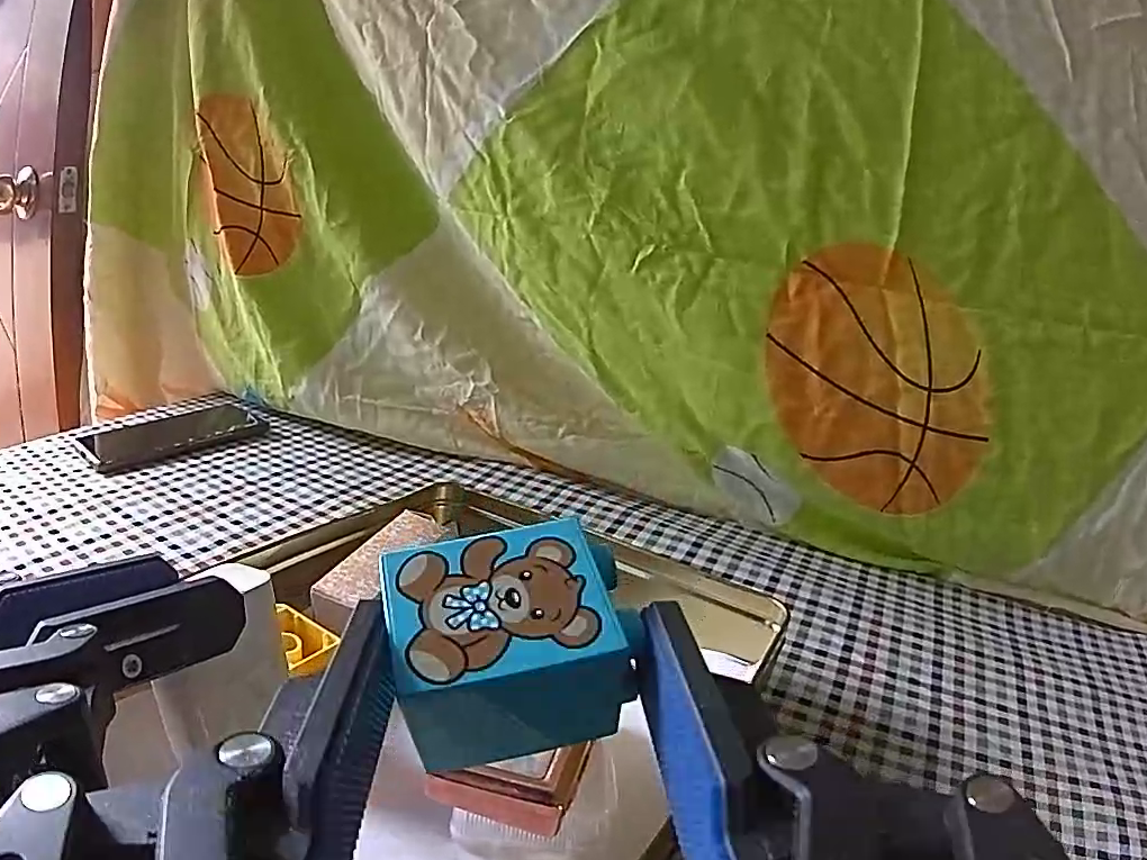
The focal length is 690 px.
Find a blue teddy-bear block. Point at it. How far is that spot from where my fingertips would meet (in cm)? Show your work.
Where the fingertips would meet: pixel (519, 630), depth: about 12.9 cm
Blue teddy-bear block: pixel (507, 637), depth: about 10.8 cm
Ahead = object depth - fingertip depth = 10.8 - 12.9 = -2.1 cm
Right of the fingertips: about -0.2 cm
Down from the fingertips: about -0.5 cm
Total distance = sqrt(ahead^2 + right^2 + down^2) = sqrt((-2.1)^2 + (-0.2)^2 + (-0.5)^2) = 2.2 cm
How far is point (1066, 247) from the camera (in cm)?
30.1
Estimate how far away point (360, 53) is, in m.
0.471
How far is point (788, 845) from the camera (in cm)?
6.1
